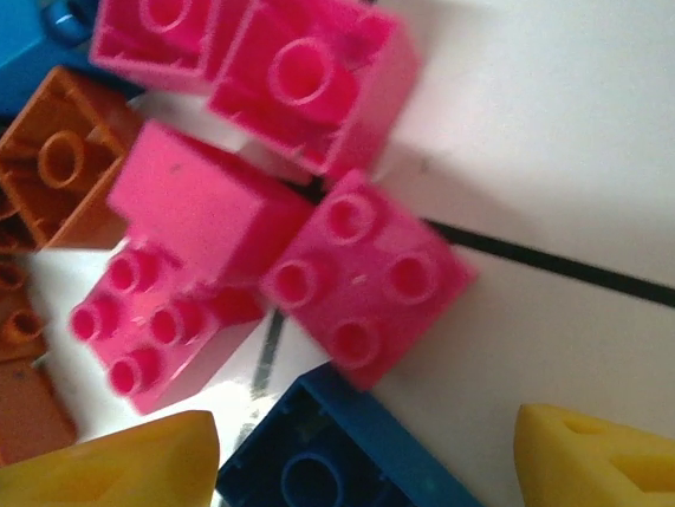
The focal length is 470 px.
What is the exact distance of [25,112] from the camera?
0.377 feet

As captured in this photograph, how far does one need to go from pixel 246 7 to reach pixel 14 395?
11.8 cm

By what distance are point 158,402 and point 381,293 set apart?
0.198 ft

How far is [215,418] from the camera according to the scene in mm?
122

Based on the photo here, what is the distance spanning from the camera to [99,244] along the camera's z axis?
0.12m

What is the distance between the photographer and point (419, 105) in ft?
0.35

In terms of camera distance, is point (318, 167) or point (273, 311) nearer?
point (318, 167)

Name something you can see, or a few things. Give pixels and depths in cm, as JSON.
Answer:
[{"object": "blue brick", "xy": [330, 487], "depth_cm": 9.7}]

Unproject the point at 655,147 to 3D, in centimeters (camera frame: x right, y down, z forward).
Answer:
(6.2, -2.1, 8.9)

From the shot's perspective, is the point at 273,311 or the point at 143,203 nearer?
the point at 143,203

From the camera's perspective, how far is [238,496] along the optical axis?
0.336 ft

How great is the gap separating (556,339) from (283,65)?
0.259 ft

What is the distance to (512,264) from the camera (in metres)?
0.10

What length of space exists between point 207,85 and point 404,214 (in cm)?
5.5

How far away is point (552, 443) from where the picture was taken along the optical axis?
74 mm

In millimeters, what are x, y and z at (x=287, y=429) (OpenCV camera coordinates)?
(-11, 38, 101)

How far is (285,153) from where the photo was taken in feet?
0.30
